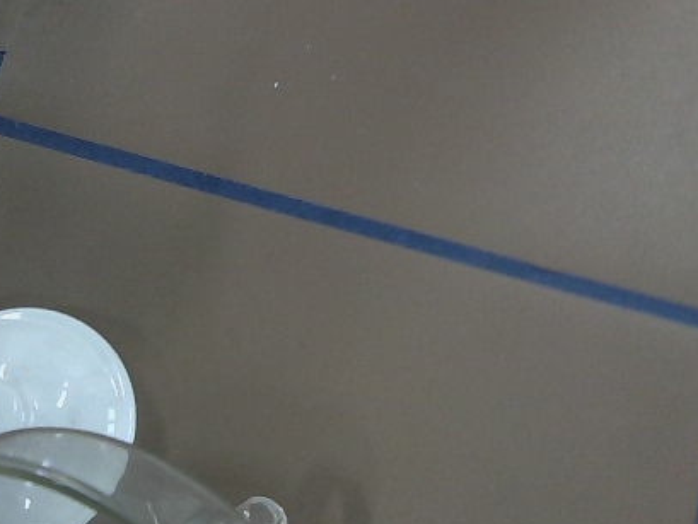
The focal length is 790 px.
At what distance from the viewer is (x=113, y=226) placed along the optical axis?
39.2 cm

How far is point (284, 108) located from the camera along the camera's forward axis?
1.351ft

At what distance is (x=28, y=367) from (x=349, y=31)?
0.24 meters

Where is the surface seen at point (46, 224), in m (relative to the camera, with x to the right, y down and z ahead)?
(-0.153, -0.019, 0.391)

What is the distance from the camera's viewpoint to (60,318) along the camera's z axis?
1.196 feet

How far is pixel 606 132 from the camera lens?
16.39 inches

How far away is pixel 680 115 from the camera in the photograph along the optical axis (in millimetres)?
420

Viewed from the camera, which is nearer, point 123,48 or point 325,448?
point 325,448

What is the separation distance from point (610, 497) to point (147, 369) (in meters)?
0.22

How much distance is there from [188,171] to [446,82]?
0.14m

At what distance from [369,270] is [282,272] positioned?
0.140 ft

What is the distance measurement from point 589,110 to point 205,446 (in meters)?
0.26

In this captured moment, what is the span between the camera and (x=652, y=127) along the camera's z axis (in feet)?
1.37

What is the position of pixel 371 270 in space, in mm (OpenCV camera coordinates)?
(11, 4, 392)

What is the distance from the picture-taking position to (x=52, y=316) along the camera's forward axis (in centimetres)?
36.4

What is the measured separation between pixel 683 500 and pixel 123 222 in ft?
0.97

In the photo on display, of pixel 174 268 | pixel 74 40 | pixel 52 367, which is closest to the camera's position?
pixel 52 367

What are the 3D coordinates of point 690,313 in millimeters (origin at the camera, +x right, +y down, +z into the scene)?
(162, 25, 394)

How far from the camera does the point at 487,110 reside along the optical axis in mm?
417

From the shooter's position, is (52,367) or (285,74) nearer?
(52,367)

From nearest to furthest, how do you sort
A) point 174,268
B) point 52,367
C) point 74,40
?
point 52,367
point 174,268
point 74,40

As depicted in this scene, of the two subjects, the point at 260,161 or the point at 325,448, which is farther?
the point at 260,161

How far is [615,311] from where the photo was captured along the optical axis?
0.39 meters
